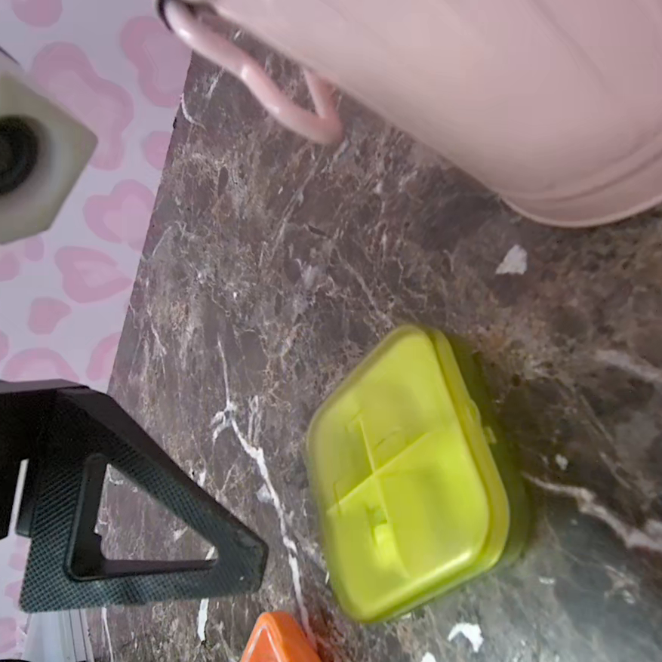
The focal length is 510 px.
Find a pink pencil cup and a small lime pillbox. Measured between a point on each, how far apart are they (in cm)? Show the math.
Pink pencil cup: pixel (549, 67), depth ≈ 8.4 cm
Small lime pillbox: pixel (408, 475), depth ≈ 14.3 cm
Difference in the image plane ≈ 7.5 cm
Depth difference = 14.3 - 8.4 = 5.9 cm
Distance = √(difference in the image plane² + depth difference²) = √(7.5² + 5.9²) = 9.5 cm
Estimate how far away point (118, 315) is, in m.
0.522
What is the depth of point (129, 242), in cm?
49.4
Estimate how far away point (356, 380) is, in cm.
16.5
